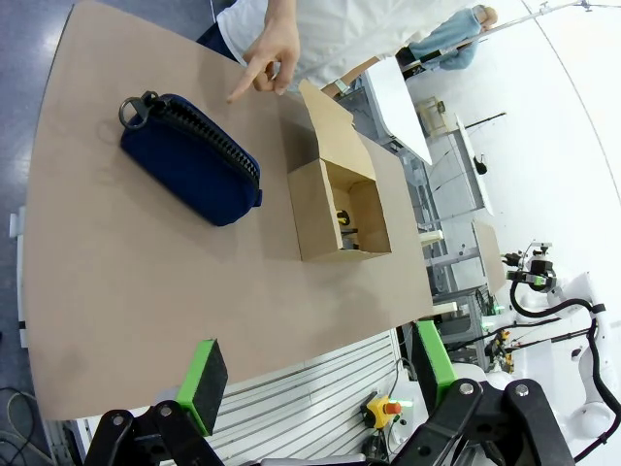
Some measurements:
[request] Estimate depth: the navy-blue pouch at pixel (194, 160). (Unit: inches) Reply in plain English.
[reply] It's 17.4 in away.
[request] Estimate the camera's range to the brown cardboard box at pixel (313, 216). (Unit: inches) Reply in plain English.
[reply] Roughly 26.2 in.
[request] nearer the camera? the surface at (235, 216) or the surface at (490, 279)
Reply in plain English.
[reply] It's the surface at (235, 216).
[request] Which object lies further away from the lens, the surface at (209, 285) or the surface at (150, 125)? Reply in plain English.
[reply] The surface at (209, 285) is the farther one.
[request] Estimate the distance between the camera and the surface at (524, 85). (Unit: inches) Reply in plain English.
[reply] Depth: 139.2 in.
